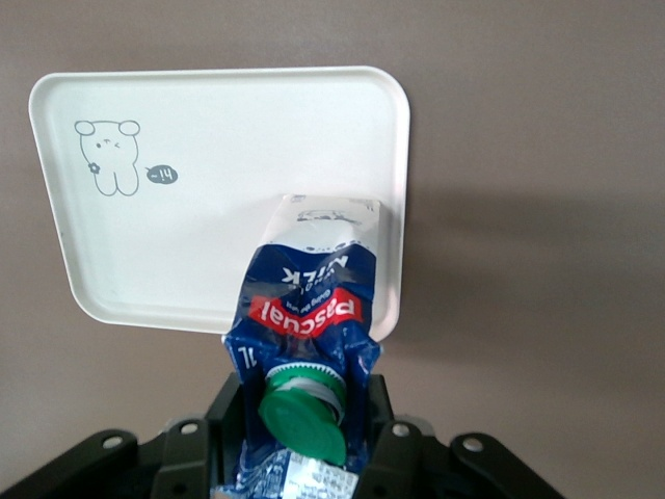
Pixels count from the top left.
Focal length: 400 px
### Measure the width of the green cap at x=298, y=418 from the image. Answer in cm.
2.6 centimetres

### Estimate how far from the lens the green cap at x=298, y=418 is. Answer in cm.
12.3 centimetres

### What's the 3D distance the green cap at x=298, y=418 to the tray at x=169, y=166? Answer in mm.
272 millimetres

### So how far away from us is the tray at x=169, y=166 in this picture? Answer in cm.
33.1 centimetres

